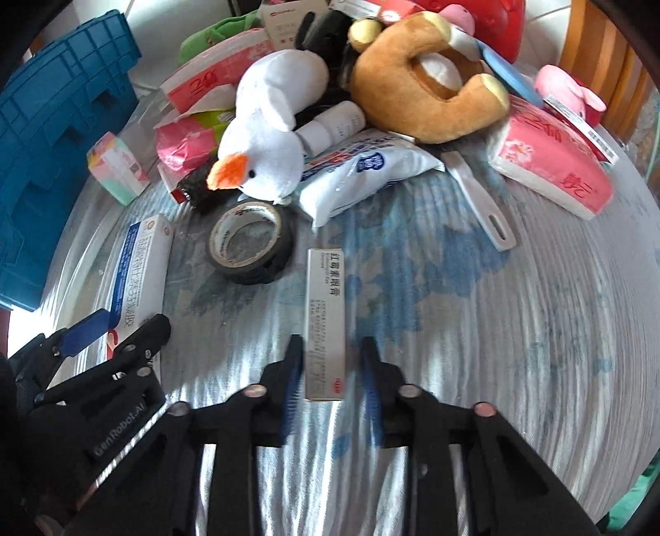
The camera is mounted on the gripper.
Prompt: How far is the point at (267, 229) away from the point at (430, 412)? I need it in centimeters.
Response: 14.3 cm

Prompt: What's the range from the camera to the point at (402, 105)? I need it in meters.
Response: The point at (402, 105) sits about 0.139 m away.

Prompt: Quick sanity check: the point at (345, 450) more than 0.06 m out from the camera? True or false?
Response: true

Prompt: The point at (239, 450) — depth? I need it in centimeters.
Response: Looks like 5.4 cm.

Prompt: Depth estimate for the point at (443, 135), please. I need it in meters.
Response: 0.149 m.

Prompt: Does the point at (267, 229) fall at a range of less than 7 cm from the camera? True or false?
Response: false

